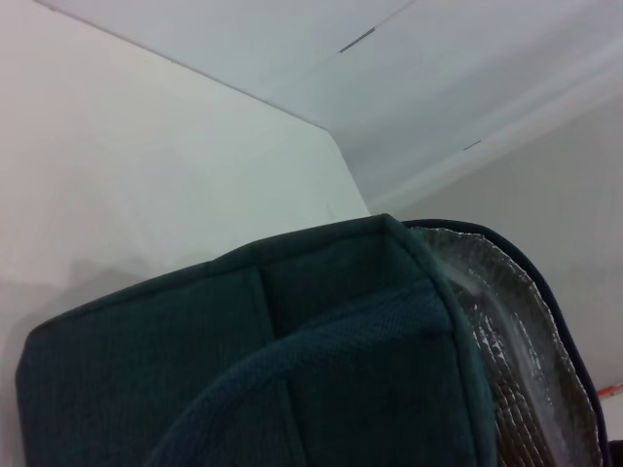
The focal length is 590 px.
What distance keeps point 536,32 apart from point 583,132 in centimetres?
72.2

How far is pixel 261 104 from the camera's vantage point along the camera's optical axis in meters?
0.658

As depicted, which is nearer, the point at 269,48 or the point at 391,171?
the point at 269,48

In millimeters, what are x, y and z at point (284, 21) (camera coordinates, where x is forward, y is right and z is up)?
(528, -19, 190)

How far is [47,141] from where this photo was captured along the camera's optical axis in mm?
344

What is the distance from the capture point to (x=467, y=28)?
27.46 inches

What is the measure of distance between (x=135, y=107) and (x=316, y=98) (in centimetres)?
31.5

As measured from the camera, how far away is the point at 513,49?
819 mm

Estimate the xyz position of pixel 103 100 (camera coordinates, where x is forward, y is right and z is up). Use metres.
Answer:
(0.409, -0.138, 0.093)

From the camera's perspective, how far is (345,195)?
2.545 feet

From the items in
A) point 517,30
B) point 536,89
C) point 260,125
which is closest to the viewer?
point 260,125

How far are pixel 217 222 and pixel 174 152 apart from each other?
0.063 meters

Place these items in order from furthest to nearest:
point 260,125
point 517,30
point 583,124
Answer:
point 583,124
point 517,30
point 260,125

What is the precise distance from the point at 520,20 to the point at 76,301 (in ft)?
2.119

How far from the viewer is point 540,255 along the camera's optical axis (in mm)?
1468

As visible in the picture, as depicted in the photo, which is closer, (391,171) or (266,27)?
(266,27)

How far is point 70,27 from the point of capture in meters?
0.413

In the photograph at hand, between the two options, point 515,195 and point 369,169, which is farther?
point 515,195

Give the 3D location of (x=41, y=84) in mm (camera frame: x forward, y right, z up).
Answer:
(362, -160, 92)

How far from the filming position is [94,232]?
1.129 feet

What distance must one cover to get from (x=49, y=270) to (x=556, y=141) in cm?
138.1

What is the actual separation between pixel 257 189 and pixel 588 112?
1.140 metres

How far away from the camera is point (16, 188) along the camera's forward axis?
1.014 feet
